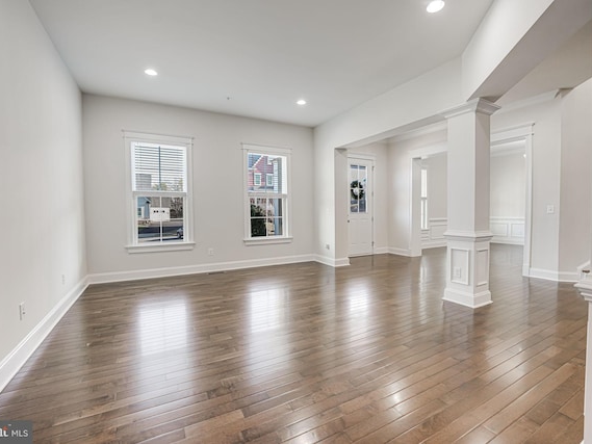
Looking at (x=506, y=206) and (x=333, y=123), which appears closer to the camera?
(x=333, y=123)

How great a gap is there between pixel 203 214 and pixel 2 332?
3.44 m

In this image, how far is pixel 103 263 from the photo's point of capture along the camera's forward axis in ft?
14.9

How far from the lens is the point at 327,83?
4.12 m

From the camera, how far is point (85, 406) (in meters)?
1.70

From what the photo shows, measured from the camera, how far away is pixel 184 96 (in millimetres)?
4506

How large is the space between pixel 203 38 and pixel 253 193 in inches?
122

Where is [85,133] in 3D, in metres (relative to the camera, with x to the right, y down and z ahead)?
(-3.25, -1.37, 4.37)

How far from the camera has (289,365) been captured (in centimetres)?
214

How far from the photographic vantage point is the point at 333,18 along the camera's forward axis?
2.69 metres

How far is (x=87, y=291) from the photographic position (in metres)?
4.07

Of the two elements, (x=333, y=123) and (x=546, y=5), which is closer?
(x=546, y=5)

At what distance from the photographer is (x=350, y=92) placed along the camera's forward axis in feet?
14.4

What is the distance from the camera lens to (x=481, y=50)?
2779mm

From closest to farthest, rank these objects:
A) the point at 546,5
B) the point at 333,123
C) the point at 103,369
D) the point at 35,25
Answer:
1. the point at 546,5
2. the point at 103,369
3. the point at 35,25
4. the point at 333,123

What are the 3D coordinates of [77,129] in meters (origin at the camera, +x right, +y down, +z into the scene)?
(-3.12, -1.32, 4.04)

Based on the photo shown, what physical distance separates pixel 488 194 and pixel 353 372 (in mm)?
2740

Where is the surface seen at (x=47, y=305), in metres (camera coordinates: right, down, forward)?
(-2.45, 0.82, 2.78)

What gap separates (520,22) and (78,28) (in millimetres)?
3881

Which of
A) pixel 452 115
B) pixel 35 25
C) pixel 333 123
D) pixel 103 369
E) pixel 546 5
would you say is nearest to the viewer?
pixel 546 5

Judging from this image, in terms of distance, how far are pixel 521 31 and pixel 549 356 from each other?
96.7 inches

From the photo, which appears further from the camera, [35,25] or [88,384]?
[35,25]

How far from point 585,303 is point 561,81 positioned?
2.95 m
